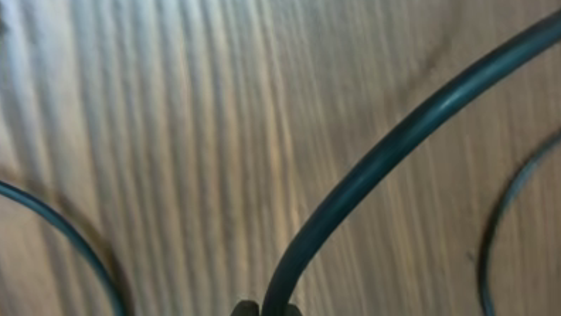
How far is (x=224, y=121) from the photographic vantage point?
16.4 cm

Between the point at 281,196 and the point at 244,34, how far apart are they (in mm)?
60

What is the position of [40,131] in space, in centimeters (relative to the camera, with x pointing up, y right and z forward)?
(0.9, -8.1, 15.3)

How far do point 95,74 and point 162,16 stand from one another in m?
0.03

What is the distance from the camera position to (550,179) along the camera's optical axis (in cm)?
19.4

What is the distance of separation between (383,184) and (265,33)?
0.07m

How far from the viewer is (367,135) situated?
17.6cm

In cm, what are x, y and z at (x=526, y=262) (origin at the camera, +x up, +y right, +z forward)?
(-4.5, 10.6, 19.9)

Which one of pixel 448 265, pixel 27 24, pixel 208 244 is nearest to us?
pixel 27 24

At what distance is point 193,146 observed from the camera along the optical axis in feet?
0.54

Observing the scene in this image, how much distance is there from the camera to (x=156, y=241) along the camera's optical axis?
0.17 m

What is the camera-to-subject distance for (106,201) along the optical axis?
0.530 feet

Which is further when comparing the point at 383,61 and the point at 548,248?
the point at 548,248

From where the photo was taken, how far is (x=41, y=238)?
16.0 centimetres

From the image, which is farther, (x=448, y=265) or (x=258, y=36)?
(x=448, y=265)

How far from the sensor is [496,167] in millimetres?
188

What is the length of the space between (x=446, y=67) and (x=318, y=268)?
92 millimetres

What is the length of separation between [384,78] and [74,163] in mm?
116

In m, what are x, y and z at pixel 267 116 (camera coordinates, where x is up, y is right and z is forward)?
(0.015, -0.005, 0.167)

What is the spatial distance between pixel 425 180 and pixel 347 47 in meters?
0.06

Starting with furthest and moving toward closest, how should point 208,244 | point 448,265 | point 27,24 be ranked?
1. point 448,265
2. point 208,244
3. point 27,24

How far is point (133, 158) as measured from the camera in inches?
6.33
